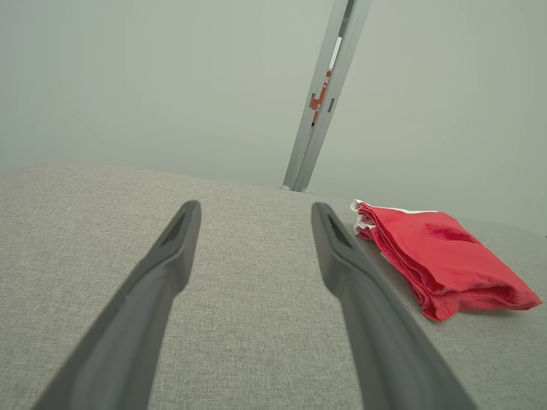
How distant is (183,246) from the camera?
81 mm

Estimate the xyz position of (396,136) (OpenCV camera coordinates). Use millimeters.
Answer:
(333, -188, 781)

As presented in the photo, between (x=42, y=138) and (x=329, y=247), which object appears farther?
(x=42, y=138)

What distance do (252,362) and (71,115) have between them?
2.425ft

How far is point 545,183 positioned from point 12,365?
4.262 ft

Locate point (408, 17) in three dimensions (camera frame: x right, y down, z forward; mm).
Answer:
(308, -428, 635)

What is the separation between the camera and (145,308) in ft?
0.211

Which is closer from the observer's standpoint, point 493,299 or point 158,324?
point 158,324

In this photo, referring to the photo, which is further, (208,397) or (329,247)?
(208,397)

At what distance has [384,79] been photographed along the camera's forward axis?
0.699 metres

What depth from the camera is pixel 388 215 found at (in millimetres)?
369

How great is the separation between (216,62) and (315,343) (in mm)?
618

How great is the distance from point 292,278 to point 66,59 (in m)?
0.706

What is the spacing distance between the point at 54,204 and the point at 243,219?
9.02 inches

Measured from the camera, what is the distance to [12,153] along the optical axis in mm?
665

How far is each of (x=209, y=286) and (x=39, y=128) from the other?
0.721 meters

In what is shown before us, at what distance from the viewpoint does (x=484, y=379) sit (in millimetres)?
251

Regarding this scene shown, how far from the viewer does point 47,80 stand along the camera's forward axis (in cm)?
59.3

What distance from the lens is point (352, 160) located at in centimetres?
80.4

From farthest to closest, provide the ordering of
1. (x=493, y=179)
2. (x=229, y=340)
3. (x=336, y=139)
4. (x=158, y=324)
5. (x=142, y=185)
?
(x=493, y=179)
(x=336, y=139)
(x=142, y=185)
(x=229, y=340)
(x=158, y=324)

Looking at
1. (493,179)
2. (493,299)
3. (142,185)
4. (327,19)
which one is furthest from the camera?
(493,179)

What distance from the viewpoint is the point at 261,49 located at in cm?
62.6

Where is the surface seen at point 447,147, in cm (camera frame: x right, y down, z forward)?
(49.0, -16.3, 81.9)
